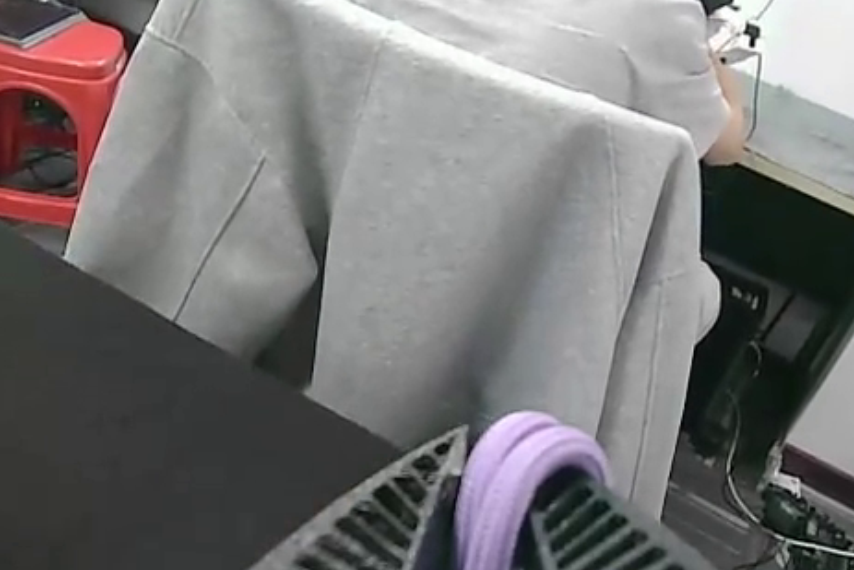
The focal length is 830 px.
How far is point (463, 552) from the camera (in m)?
0.12
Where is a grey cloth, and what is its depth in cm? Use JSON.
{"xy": [469, 233], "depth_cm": 73.7}
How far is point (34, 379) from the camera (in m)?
0.56
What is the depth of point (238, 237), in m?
0.80
